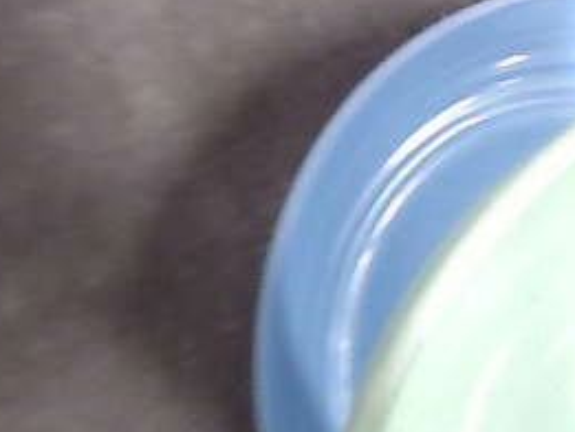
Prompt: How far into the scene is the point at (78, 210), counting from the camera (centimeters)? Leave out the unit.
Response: 24.0

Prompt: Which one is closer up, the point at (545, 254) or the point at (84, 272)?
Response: point at (545, 254)

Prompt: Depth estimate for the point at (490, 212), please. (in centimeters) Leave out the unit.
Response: 10.7

